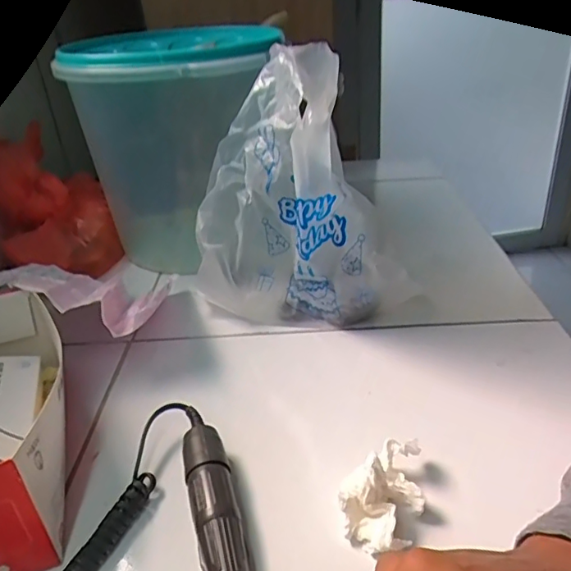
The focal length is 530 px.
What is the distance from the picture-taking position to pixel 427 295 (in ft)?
1.725

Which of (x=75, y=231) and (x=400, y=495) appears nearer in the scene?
(x=400, y=495)

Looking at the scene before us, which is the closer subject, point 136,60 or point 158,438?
point 158,438

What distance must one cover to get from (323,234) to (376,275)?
0.060m

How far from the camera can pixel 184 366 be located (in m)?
0.472

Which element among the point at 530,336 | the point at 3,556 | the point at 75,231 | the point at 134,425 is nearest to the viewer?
the point at 3,556

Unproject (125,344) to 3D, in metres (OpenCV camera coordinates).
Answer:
(-0.152, 0.056, 0.502)

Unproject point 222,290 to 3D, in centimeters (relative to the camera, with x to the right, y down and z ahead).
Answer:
(-6.1, 0.5, 51.5)

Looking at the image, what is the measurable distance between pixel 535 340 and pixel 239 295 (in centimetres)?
27.2

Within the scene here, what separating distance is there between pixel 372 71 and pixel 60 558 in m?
1.773

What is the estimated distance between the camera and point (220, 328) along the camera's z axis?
1.706ft

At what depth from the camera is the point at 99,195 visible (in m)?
0.635

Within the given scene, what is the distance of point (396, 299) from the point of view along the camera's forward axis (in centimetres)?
49.7

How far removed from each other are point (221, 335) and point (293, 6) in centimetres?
56.7

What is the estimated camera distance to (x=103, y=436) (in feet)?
1.331

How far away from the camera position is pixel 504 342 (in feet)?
1.535

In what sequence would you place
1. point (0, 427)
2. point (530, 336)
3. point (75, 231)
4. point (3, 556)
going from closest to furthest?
point (3, 556) < point (0, 427) < point (530, 336) < point (75, 231)

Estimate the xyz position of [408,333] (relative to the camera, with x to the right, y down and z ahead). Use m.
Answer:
(0.115, 0.045, 0.495)

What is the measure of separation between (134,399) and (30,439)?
5.65 inches

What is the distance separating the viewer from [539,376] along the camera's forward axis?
43.9 centimetres

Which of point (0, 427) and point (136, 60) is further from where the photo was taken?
point (136, 60)

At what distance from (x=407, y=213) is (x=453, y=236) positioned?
90mm

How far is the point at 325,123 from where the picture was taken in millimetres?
411
